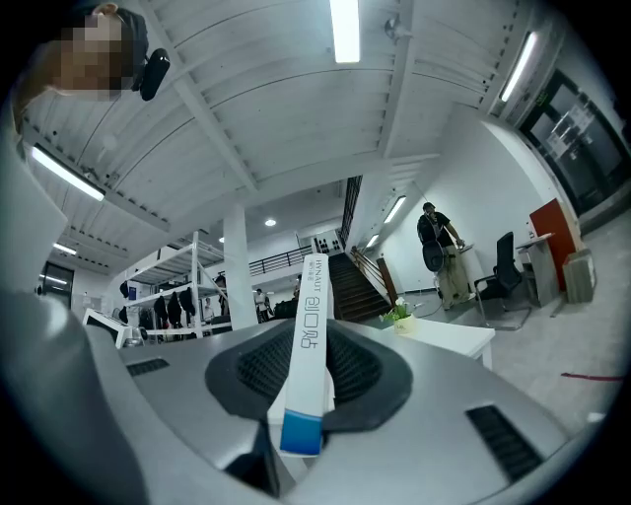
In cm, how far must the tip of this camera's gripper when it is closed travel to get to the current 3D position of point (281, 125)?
200.3

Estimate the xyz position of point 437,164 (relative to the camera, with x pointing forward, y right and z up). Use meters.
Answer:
(2.080, 2.300, 1.585)

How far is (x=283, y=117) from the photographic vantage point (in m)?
1.327

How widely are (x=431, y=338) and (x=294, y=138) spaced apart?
2.219 metres

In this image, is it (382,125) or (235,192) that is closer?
(382,125)

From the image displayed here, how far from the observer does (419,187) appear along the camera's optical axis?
2.778m

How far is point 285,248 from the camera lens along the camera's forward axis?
800.8 cm

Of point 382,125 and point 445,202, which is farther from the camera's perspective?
point 445,202

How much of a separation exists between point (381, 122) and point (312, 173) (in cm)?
120.9

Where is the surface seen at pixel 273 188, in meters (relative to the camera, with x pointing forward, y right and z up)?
(2.054, -0.582, 0.884)

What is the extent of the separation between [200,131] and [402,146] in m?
2.846

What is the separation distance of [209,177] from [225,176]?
0.737ft

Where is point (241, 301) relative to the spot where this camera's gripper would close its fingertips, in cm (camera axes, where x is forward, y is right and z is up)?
(146.9, -82.8, -54.7)

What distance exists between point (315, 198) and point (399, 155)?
5.421 metres

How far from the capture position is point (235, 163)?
5.028 ft

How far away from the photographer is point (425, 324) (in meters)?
0.651

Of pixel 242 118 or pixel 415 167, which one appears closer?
pixel 242 118

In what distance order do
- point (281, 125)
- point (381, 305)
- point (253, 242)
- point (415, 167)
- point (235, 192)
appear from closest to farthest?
point (281, 125)
point (235, 192)
point (415, 167)
point (381, 305)
point (253, 242)

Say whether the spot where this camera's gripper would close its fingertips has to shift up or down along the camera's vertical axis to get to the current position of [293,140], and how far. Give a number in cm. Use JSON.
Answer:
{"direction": "up", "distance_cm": 142.5}

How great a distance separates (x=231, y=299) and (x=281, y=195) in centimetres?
158.8

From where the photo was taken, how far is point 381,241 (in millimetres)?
5470

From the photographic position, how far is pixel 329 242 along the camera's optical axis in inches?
351.92

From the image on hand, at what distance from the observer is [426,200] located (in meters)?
2.704

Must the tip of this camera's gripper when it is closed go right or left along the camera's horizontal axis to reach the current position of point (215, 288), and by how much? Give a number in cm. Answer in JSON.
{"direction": "left", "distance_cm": 111.6}

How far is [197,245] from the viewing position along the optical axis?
1361mm

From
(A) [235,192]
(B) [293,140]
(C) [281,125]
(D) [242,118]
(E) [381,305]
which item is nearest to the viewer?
(D) [242,118]

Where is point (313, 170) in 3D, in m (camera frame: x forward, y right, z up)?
(2.059, -0.007, 1.173)
